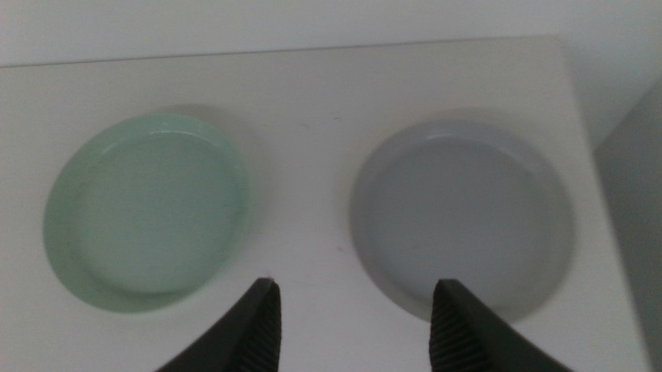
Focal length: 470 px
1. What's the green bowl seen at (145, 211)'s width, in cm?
19.1
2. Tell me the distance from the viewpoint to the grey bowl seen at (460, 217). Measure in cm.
41.6
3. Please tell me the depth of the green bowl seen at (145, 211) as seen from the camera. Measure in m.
0.433
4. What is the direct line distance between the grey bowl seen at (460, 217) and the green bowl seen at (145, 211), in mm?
287
